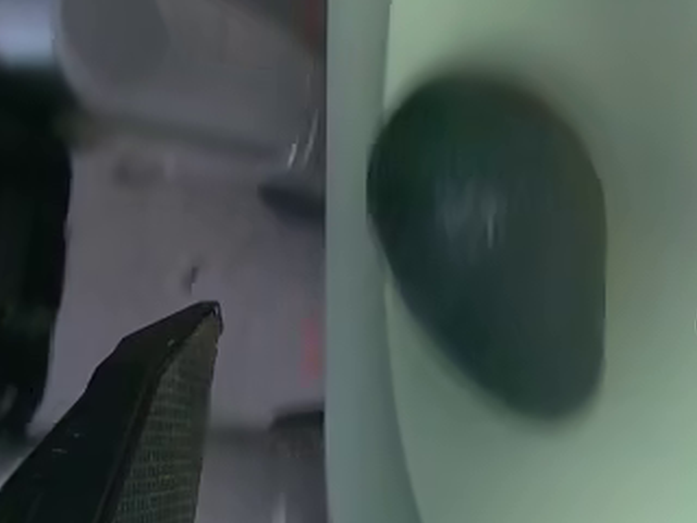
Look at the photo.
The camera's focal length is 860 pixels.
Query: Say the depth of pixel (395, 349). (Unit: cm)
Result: 22.1 centimetres
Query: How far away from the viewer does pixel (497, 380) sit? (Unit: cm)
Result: 21.3 centimetres
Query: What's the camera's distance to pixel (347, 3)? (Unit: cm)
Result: 24.2 centimetres
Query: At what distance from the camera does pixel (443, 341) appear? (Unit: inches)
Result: 8.5 inches
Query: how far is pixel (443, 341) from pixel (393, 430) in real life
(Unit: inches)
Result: 1.1 inches
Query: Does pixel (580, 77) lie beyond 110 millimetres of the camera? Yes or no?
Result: yes
